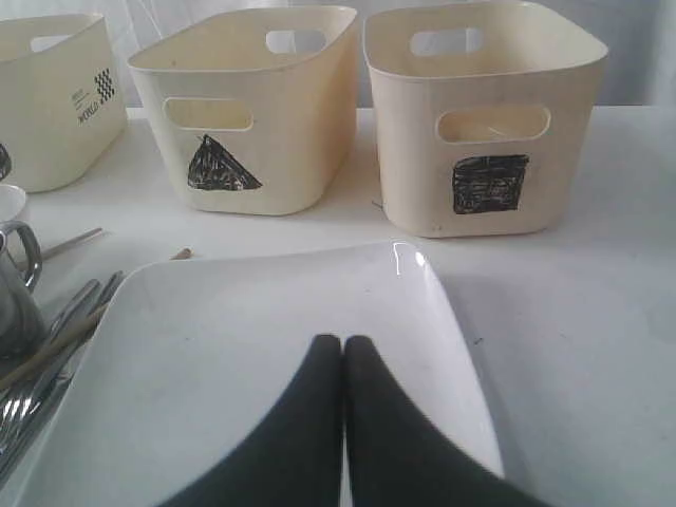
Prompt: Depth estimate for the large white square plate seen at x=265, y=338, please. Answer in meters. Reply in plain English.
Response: The large white square plate seen at x=265, y=338 lies at roughly 0.329 m from the camera.

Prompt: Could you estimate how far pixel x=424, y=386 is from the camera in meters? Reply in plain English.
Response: The distance from the camera to pixel x=424, y=386 is 0.290 m.

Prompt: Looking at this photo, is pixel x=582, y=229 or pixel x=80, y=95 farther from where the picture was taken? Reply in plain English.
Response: Of the pair pixel x=582, y=229 and pixel x=80, y=95, the one farther out is pixel x=80, y=95.

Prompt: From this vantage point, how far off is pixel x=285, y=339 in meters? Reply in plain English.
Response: Looking through the camera, pixel x=285, y=339 is about 0.327 m away.

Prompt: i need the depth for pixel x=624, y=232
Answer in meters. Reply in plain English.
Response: The depth at pixel x=624, y=232 is 0.396 m.

